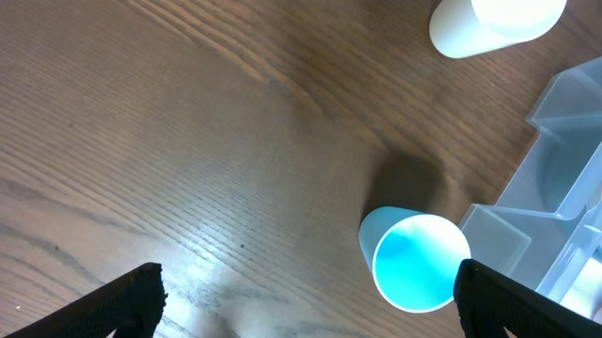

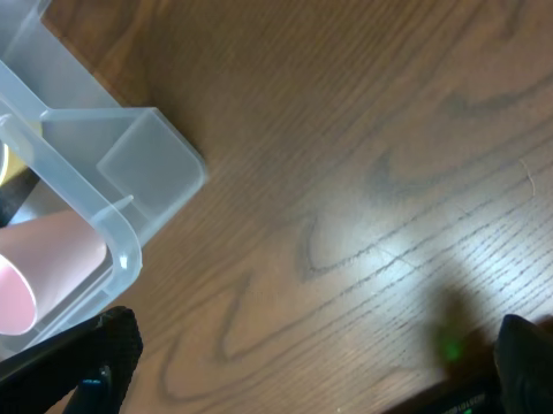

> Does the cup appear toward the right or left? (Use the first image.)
Right.
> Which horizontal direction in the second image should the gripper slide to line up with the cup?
Left.
